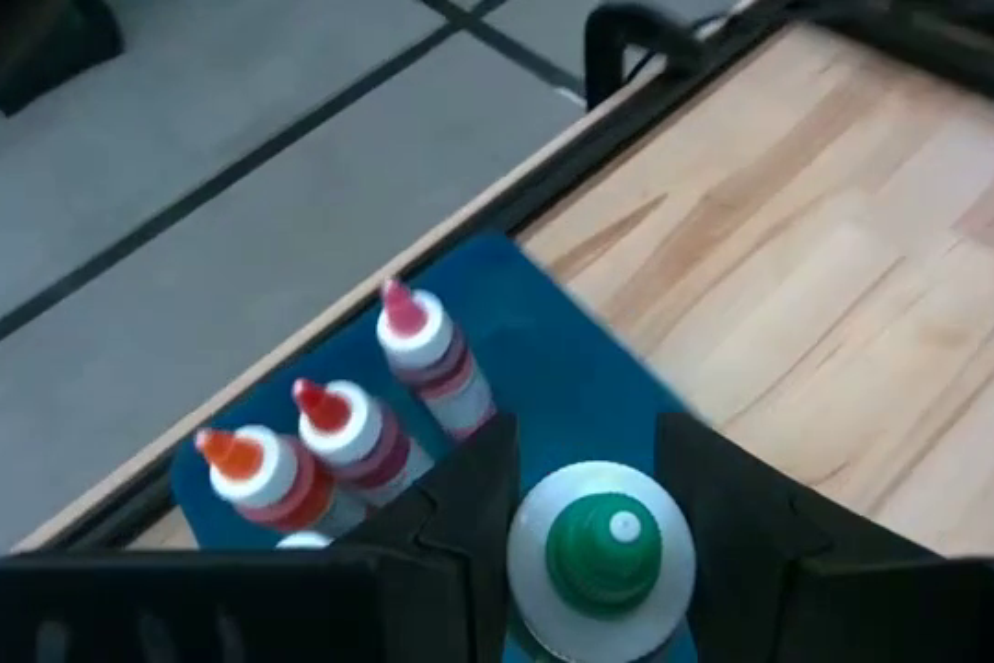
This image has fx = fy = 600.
Prompt: Looking at the picture, what's the actual width of the cap at (602, 549) (centimetres)? Leave out the unit.
Response: 1.5

